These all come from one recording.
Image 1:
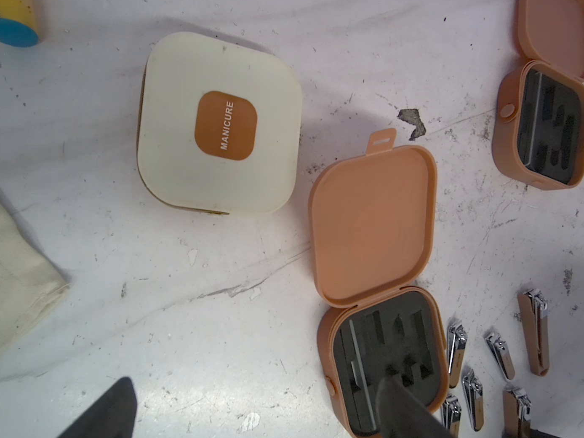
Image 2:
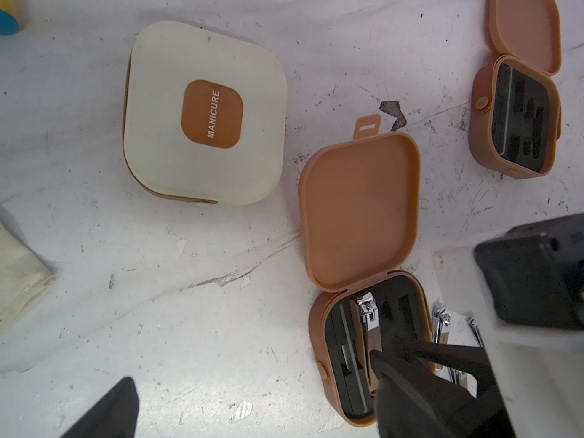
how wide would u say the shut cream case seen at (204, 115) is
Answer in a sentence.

The true width of the shut cream case seen at (204, 115) is 4.2 in.

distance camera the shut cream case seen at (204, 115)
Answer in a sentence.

The shut cream case seen at (204, 115) is at a depth of 7.5 in.

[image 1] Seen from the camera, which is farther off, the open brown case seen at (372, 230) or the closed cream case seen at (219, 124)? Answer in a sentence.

Between the open brown case seen at (372, 230) and the closed cream case seen at (219, 124), the more distant from the lens is the open brown case.

